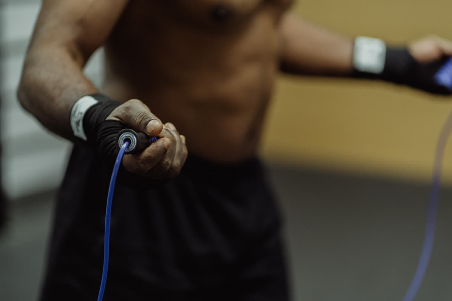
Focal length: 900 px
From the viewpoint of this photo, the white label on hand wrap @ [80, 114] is 1142 millimetres away.
